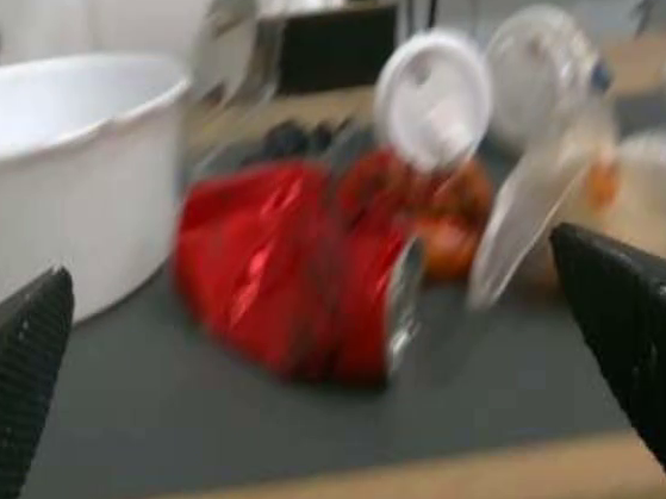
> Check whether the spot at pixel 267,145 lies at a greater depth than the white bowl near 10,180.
yes
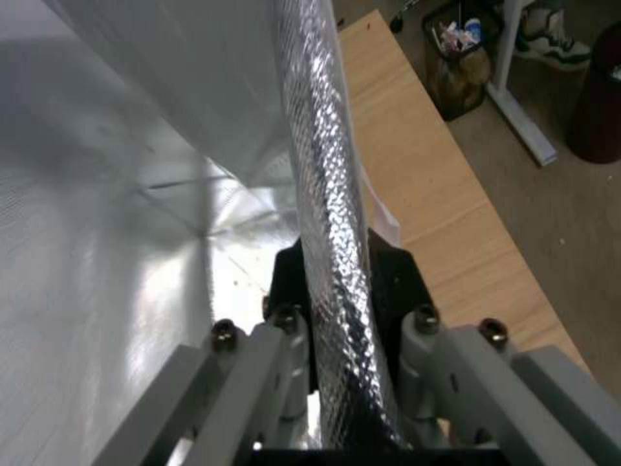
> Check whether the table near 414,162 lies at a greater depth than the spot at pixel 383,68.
no
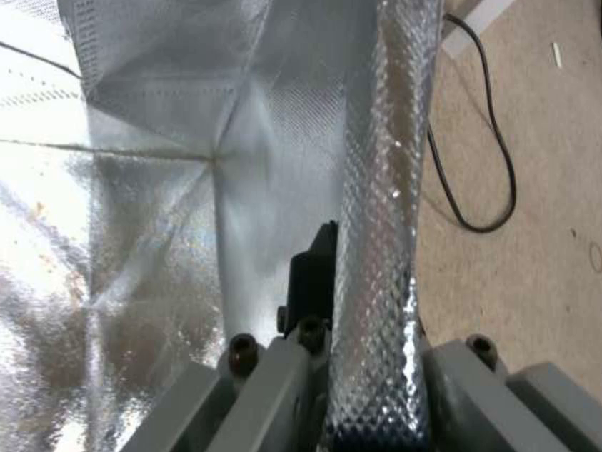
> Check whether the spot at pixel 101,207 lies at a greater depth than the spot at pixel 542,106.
no
